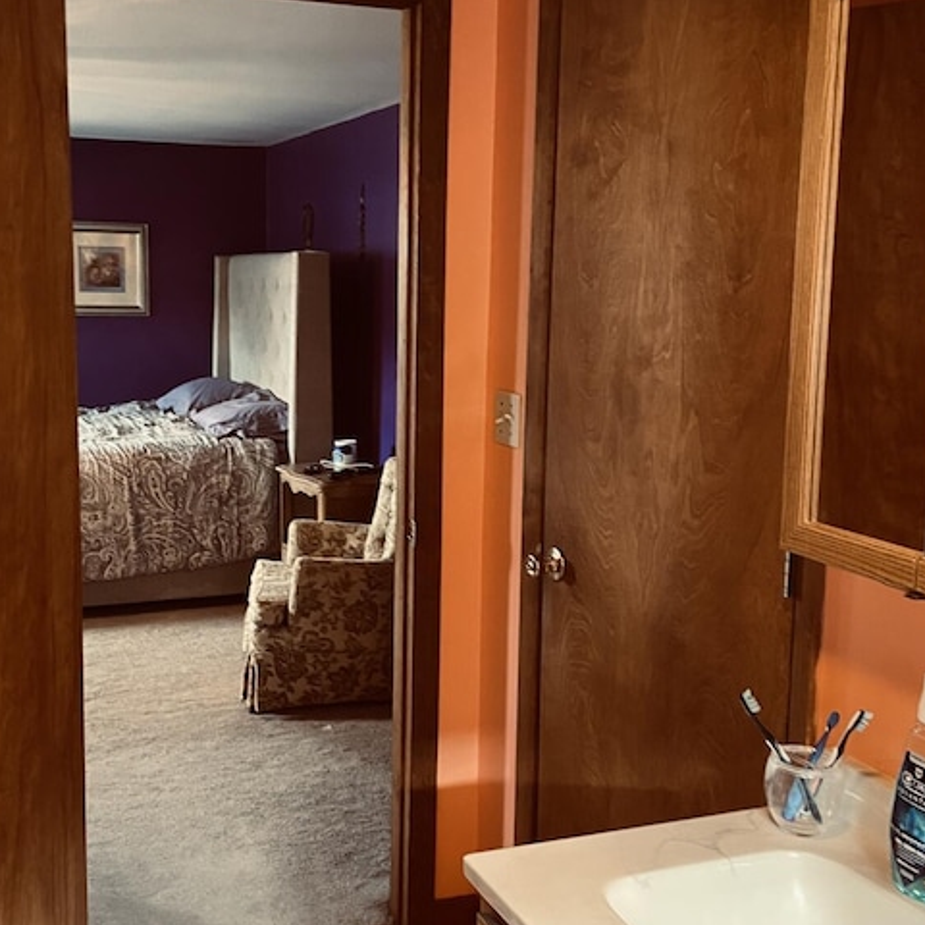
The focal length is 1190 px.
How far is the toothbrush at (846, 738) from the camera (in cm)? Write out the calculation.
Edge pixels: (870, 711), (828, 767)
True size parallel to the image plane: about 8.4 cm
Size in the image = sqrt((870 - 828)^2 + (767 - 711)^2) = 70 px
Depth = focal length * true size / size in the image = 1190 * 8.4 / 70 = 142.8 cm
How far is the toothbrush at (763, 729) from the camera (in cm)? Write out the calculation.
Edge pixels: (744, 689), (782, 762)
True size parallel to the image plane: about 10.4 cm
Size in the image = sqrt((782 - 744)^2 + (762 - 689)^2) = 82 px
Depth = focal length * true size / size in the image = 1190 * 10.4 / 82 = 150.9 cm
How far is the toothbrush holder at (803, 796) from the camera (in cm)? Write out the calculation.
Edge pixels: (802, 745), (802, 836)
True size parallel to the image plane: about 11.3 cm
Size in the image = 836 - 745 = 91 px
Depth = focal length * true size / size in the image = 1190 * 11.3 / 91 = 147.8 cm
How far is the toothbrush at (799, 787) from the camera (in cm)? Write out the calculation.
Edge pixels: (840, 714), (785, 820)
True size parallel to the image plane: about 14.7 cm
Size in the image = sqrt((840 - 785)^2 + (820 - 714)^2) = 119 px
Depth = focal length * true size / size in the image = 1190 * 14.7 / 119 = 147.0 cm
